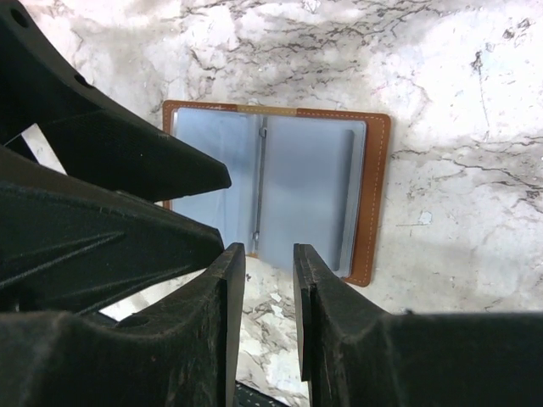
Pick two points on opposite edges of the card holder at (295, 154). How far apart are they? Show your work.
Actual size ≈ 10.5 cm
Edge pixels: (265, 261), (277, 107)
Size in the image = √((277 - 265)² + (261 - 107)²) = 154 px
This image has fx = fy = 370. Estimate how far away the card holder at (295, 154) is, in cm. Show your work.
Distance = focal length · actual size / size in the image = 370 · 10.5 / 154 = 25.2 cm
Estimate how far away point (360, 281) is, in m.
0.230
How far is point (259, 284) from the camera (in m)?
0.267
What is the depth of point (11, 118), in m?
0.152
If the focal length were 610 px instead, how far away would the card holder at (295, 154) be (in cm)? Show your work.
Distance = focal length · actual size / size in the image = 610 · 10.5 / 154 = 41.6 cm
